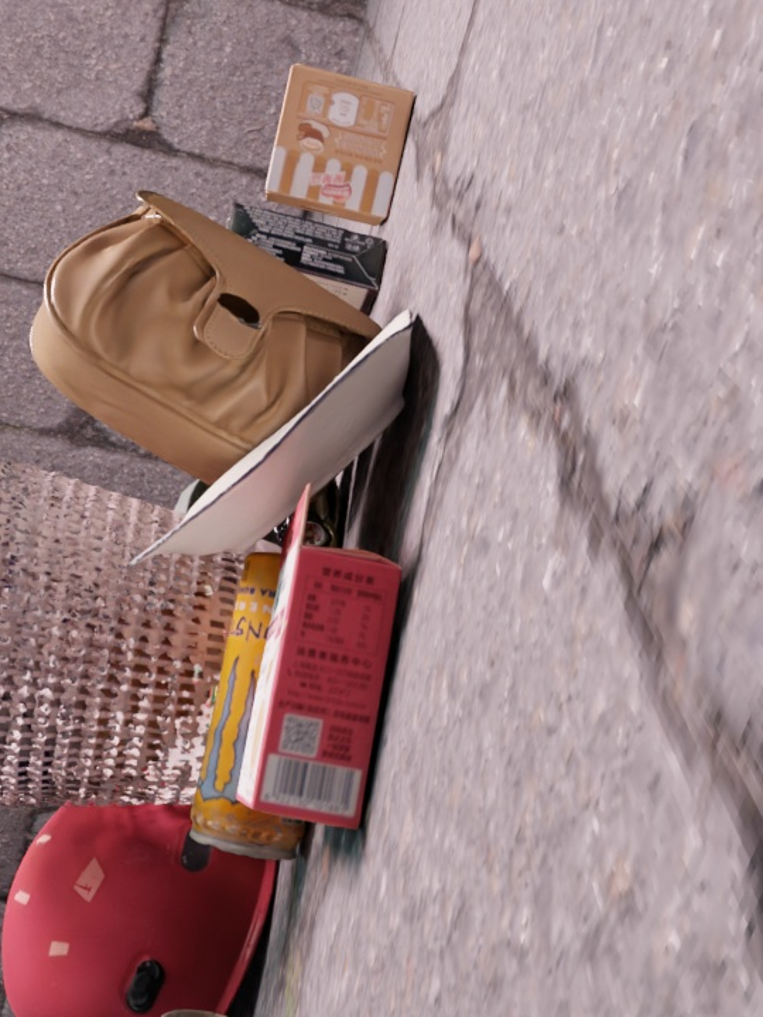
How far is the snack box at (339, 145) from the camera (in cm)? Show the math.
Endpoints: (355, 77), (323, 212)
Actual size ≈ 10.5 cm
Size in pixels = √((355 − 323)² + (212 − 77)²) = 139 px
Focal length ≈ 1300 px
Distance = focal length × actual size ÷ size in pixels = 1300 × 10.5 ÷ 139 = 98.2 cm
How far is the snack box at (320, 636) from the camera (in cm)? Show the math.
Endpoints: (307, 487), (253, 810)
Actual size ≈ 13.7 cm
Size in pixels = √((307 − 253)² + (810 − 487)²) = 327 px
Distance = focal length × actual size ÷ size in pixels = 1300 × 13.7 ÷ 327 = 54.5 cm
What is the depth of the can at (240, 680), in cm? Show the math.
Endpoints: (265, 552), (244, 855)
Actual size ≈ 15.2 cm
Size in pixels = √((265 − 244)² + (855 − 552)²) = 304 px
Distance = focal length × actual size ÷ size in pixels = 1300 × 15.2 ÷ 304 = 65.0 cm
